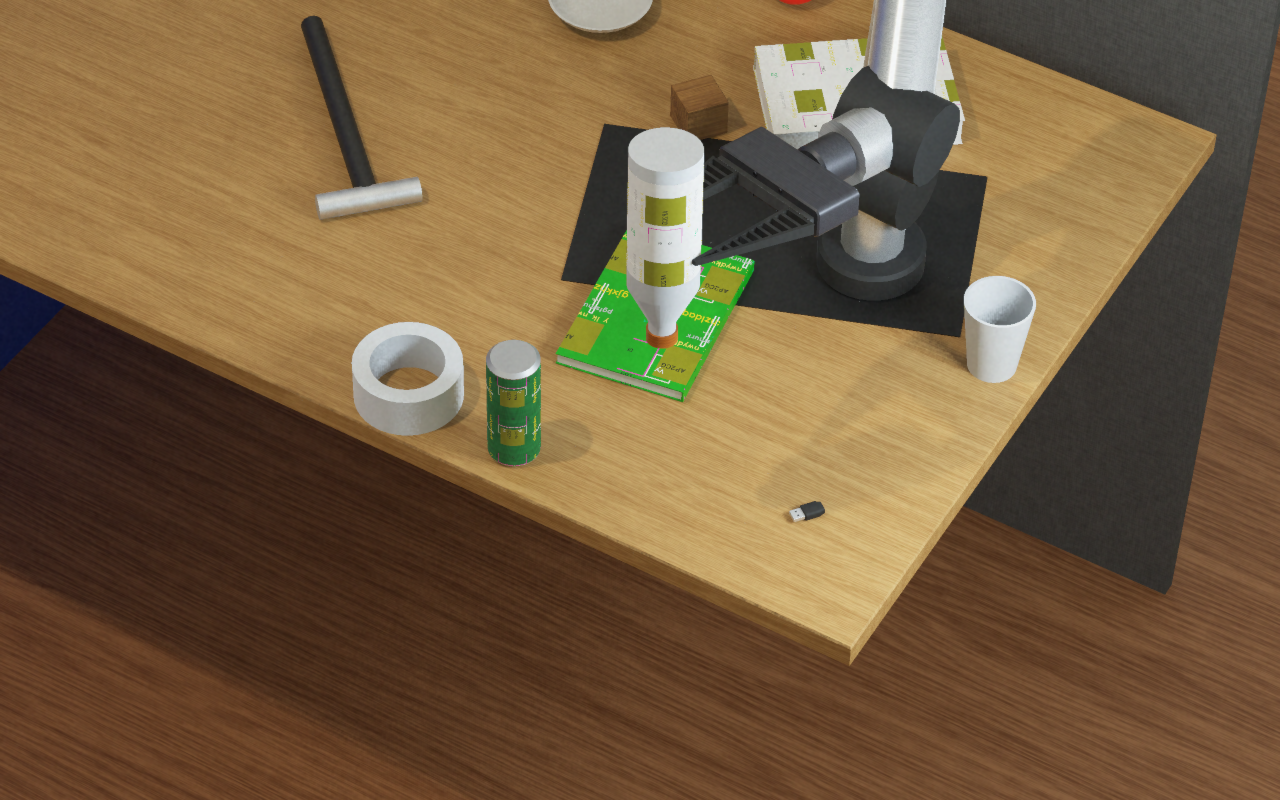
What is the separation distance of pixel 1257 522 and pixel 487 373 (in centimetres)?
155.0

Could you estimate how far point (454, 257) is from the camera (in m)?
3.864

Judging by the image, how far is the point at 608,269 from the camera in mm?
3833

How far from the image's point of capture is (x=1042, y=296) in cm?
384.1

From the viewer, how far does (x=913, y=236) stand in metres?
3.846

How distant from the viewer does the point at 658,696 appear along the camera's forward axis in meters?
4.588

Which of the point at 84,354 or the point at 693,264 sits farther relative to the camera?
the point at 84,354

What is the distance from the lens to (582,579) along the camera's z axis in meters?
4.714

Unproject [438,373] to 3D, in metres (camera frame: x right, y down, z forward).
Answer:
(-0.204, -0.027, 3.743)

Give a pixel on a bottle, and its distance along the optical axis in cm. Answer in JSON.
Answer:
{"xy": [664, 227], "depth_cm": 333.2}

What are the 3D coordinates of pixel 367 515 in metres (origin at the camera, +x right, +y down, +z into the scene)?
(-0.352, 0.149, 4.780)

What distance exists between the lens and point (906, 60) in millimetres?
3517

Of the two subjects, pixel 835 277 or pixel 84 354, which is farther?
pixel 84 354

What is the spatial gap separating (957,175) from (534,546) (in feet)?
3.334

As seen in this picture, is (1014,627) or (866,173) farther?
(1014,627)

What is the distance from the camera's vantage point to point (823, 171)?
11.331 feet

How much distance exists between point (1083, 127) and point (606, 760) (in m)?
1.032

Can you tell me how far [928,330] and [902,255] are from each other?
0.280 ft
